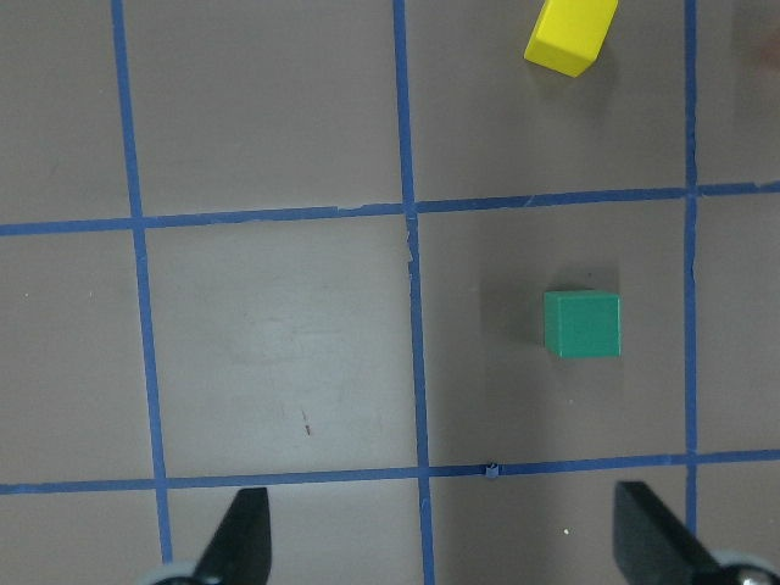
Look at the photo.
> Give the two-axis move, ignoring depth, that centers the gripper on the green cube. Measure in cm. Use signs: + is right and up.
(13.3, 0.7)
> depth of the green cube
Measure in cm.
44.7
